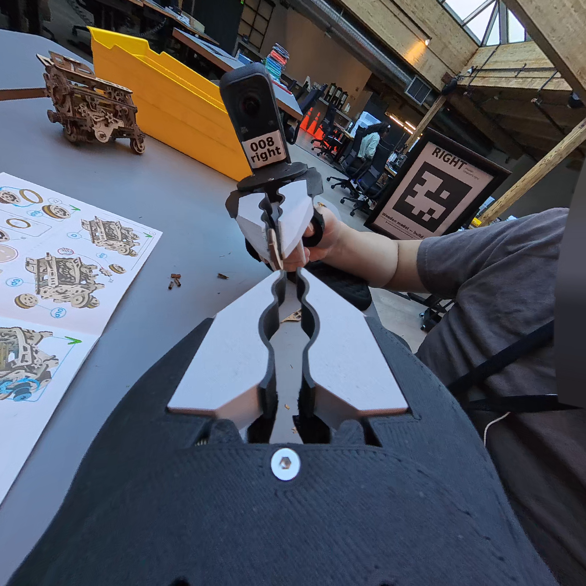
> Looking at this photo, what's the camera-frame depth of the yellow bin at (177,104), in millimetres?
about 409 millimeters
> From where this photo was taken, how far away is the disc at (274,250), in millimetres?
about 151 millimeters
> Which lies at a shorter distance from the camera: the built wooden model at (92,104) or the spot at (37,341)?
the spot at (37,341)
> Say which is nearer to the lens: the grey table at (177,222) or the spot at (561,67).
the grey table at (177,222)
